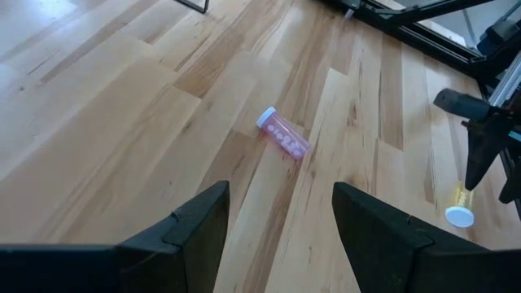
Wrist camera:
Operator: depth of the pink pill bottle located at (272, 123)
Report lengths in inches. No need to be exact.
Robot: 12 inches
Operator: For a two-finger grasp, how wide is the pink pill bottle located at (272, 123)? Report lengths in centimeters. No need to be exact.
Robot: 2 centimeters
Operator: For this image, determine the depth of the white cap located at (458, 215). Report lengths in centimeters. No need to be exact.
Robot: 31 centimeters
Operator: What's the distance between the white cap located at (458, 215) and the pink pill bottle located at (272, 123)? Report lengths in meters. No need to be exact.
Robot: 0.24 meters
